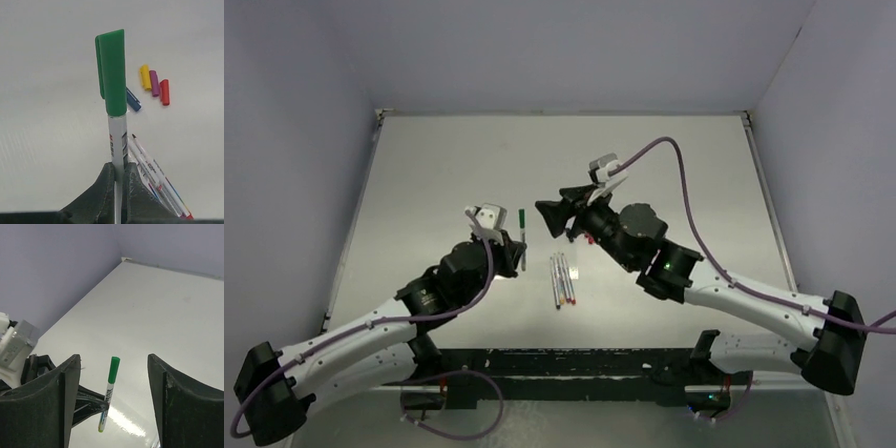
| d(the green pen at pixel <118, 140>, the blue cap at pixel <133, 98>) | 22 cm |
| measured depth of the green pen at pixel <118, 140> | 13 cm |
| farther from camera (the green cap at pixel <112, 70> vs the blue cap at pixel <133, 98>) | the blue cap |
| camera depth of the point at <124, 116> | 12 cm |
| spatial distance the green cap at pixel <112, 70> to the point at <154, 157> | 23 cm |
